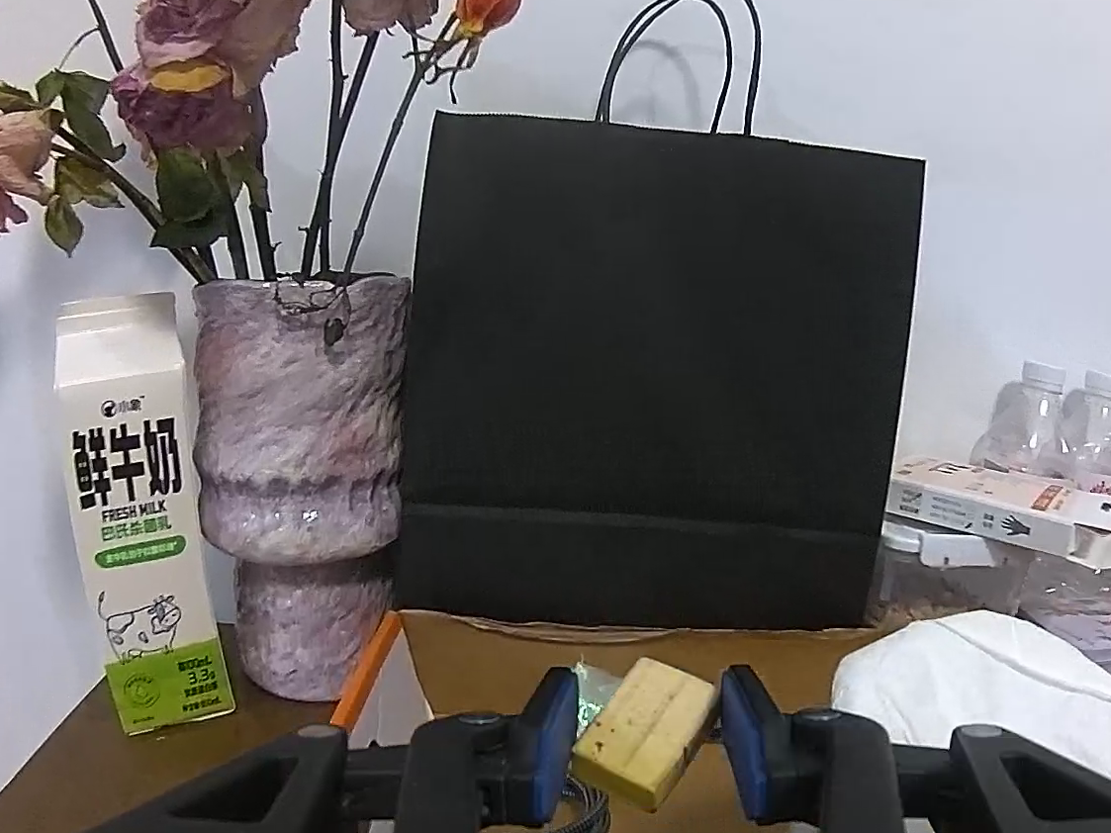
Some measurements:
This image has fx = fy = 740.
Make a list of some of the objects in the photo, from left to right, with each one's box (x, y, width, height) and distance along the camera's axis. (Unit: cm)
- milk carton: [55, 293, 179, 441], 29.3 cm
- dried pink rose: [111, 64, 144, 90], 23.3 cm
- stone textured vase: [194, 276, 217, 425], 33.5 cm
- black paper bag: [396, 114, 527, 514], 35.9 cm
- clear plastic container: [867, 517, 167, 111], 40.6 cm
- clear plastic bottle: [970, 361, 95, 111], 48.1 cm

